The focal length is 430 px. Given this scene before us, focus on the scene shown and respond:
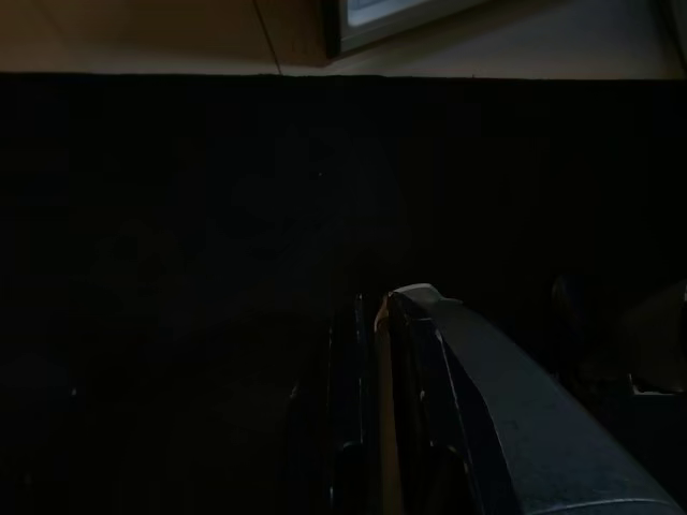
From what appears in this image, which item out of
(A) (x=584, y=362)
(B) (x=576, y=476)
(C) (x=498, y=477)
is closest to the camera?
(C) (x=498, y=477)

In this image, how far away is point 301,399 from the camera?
0.243 ft

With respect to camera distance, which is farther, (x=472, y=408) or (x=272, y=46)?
(x=272, y=46)

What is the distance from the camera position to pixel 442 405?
0.240ft

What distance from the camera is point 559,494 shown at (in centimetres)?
8.1

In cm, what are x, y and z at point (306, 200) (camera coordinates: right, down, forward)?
(-5.6, -8.7, 60.0)

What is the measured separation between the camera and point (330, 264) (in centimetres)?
59.4

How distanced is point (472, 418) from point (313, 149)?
1.868 feet

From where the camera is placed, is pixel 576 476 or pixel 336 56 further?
pixel 336 56

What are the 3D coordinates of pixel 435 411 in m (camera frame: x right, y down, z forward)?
(0.015, 0.025, 0.072)

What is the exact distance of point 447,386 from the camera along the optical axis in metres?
0.077

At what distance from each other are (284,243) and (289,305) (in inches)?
3.41

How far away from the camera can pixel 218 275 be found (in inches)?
23.40

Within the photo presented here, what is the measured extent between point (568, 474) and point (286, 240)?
20.93 inches

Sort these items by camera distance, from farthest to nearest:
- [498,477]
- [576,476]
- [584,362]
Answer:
[584,362] > [576,476] > [498,477]

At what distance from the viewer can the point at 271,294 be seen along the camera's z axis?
59.2 centimetres

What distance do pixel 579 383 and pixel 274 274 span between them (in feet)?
1.407

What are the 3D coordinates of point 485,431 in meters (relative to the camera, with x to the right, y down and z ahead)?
(0.024, 0.029, 0.072)

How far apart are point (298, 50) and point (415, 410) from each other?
64.9cm

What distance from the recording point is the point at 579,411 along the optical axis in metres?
0.102

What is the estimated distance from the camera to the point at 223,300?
1.945 feet

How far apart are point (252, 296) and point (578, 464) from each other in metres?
0.533

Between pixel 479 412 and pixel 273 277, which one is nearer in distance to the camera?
pixel 479 412
